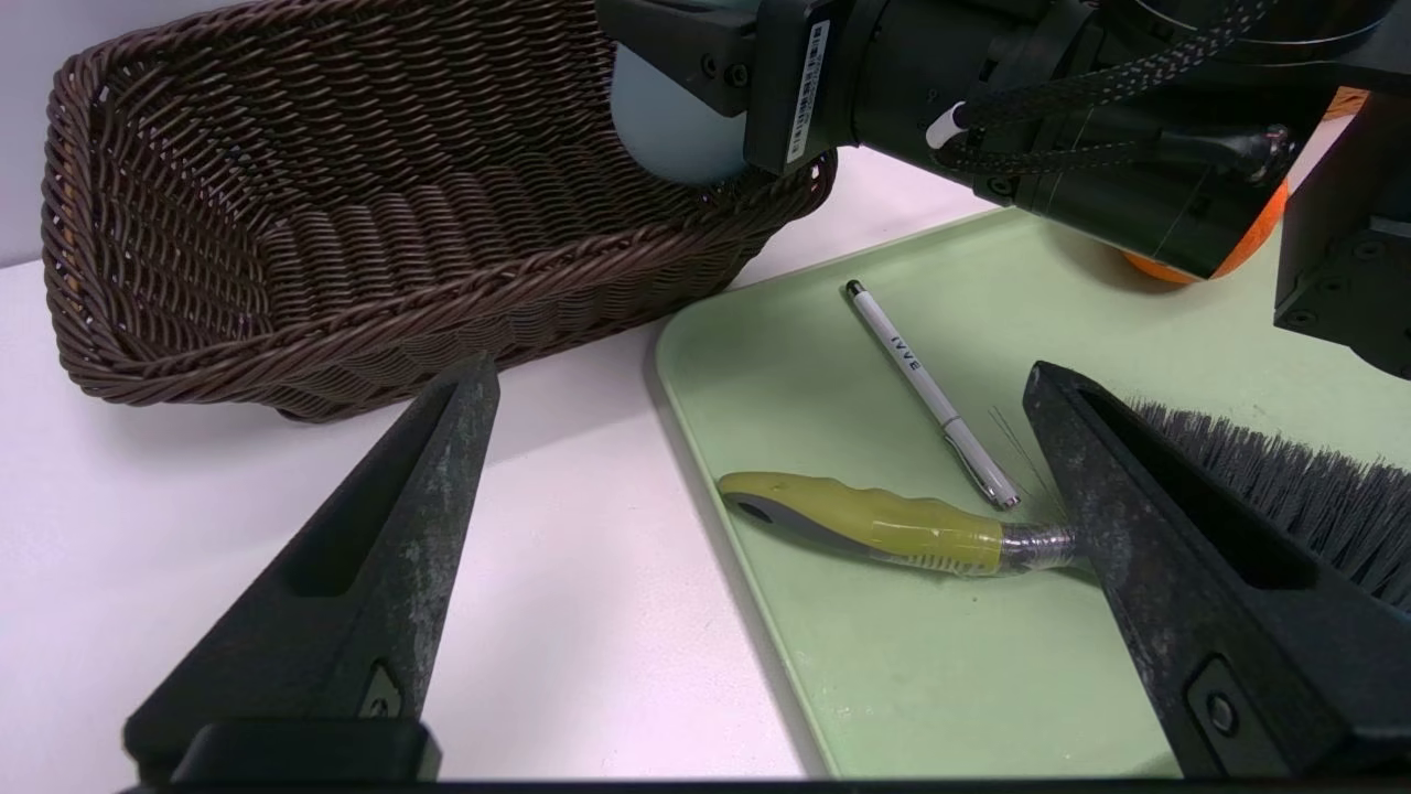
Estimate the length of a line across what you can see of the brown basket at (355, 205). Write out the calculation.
Real size ≈ 29.2 cm
Opposite edges: (44, 210), (811, 210)
Apparent size = 811 - 44 = 767 px
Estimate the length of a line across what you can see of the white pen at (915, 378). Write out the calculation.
Real size ≈ 13.6 cm
Opposite edges: (845, 285), (1011, 506)
Apparent size = √((1011 - 845)² + (506 - 285)²) = 276 px
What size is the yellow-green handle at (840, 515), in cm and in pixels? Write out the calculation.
Real size ≈ 11.4 cm
Opposite edges: (721, 492), (1001, 547)
Apparent size = √((1001 - 721)² + (547 - 492)²) = 285 px
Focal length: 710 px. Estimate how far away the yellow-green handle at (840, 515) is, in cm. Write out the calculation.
Distance = focal length × real size / apparent size = 710 × 11.4 / 285 = 28.4 cm
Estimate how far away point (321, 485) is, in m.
0.324
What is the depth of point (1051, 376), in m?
0.116
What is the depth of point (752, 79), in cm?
20.3
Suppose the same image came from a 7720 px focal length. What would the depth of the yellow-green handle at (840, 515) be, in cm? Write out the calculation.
Distance = focal length × real size / apparent size = 7720 × 11.4 / 285 = 308.8 cm
